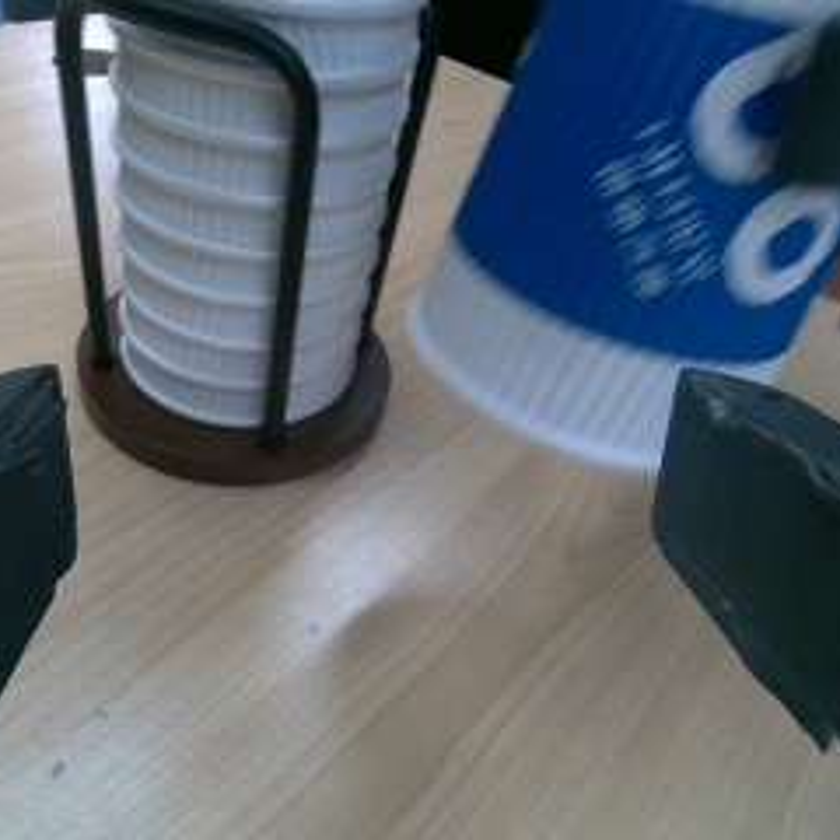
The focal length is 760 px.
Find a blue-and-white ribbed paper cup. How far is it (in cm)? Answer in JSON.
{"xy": [635, 260], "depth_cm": 12.7}
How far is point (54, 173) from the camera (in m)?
0.364
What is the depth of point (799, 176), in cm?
11.0
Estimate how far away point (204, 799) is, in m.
0.165
